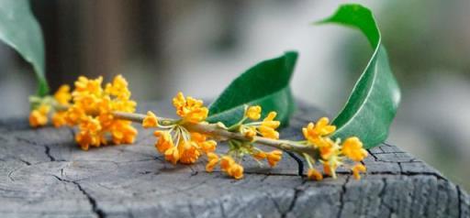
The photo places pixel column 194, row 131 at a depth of 13 inches.
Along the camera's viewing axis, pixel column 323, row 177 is 13 inches out.
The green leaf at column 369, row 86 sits 13 inches from the camera.
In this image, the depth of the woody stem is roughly 13 inches.
